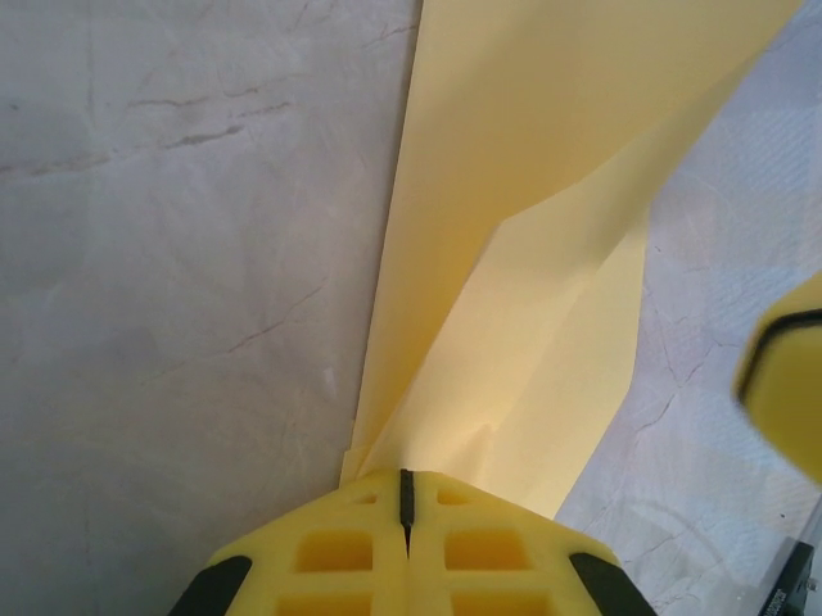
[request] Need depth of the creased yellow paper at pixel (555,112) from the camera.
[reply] approximately 0.11m
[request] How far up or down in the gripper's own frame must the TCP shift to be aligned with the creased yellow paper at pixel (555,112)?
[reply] 0.06m up
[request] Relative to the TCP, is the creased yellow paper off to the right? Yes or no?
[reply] yes
